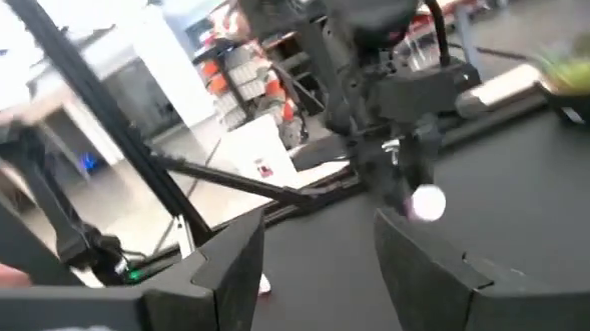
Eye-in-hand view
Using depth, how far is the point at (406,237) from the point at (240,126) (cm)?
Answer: About 261.5 centimetres apart.
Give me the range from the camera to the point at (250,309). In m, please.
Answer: About 0.085 metres.
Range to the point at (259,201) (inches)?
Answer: Roughly 28.3 inches.
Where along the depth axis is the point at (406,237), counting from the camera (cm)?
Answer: 8.2 centimetres from the camera.
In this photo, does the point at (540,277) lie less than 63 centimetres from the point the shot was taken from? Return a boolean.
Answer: True
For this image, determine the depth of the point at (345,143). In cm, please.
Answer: 28.6 centimetres from the camera.
